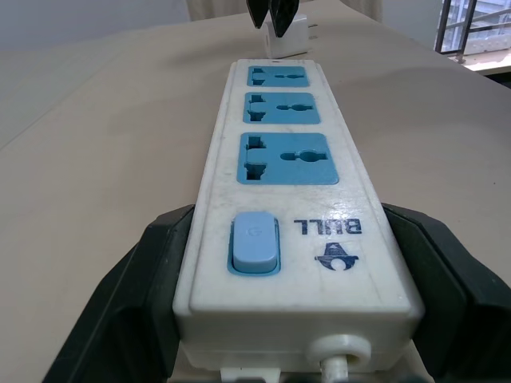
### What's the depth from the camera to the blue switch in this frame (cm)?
7.4cm

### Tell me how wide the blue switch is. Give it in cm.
1.1cm

